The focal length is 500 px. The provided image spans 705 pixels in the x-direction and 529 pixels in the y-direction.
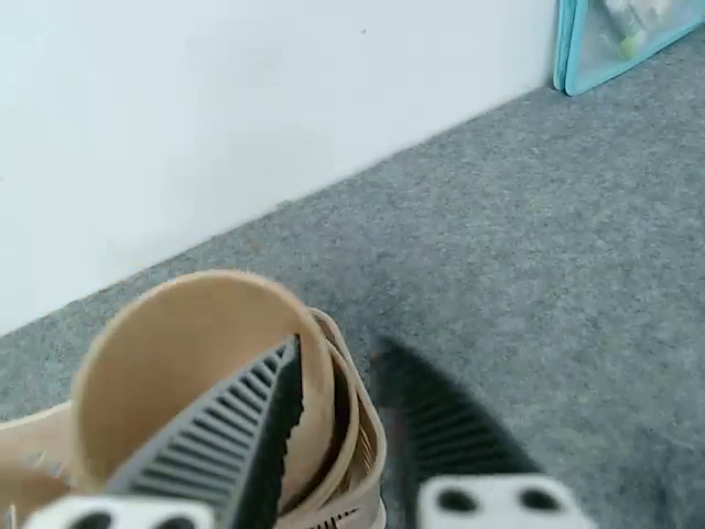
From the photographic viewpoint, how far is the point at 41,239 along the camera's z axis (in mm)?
431

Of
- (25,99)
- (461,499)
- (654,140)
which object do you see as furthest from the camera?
(654,140)

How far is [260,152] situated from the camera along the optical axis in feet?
1.54

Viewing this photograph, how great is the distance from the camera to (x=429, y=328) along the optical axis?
1.272ft

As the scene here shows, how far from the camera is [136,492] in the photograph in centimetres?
7.6

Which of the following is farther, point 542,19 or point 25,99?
point 542,19

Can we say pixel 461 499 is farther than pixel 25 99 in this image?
No

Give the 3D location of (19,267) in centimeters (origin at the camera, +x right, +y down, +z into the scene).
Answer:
(-29.1, 0.0, 43.7)

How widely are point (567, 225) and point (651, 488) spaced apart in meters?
0.21

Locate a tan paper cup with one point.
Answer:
(166, 365)

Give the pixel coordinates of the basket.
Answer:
[332, 513]

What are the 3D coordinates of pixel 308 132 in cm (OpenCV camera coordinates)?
(-4.1, -12.9, 47.7)

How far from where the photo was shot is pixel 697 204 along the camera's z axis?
0.41 meters

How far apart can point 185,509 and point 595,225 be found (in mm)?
420

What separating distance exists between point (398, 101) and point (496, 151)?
0.356 feet

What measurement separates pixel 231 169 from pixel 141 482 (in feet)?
1.37

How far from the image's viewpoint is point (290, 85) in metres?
0.44

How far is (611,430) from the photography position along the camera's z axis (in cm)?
32.3

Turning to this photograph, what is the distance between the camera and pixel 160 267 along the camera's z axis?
1.555 feet
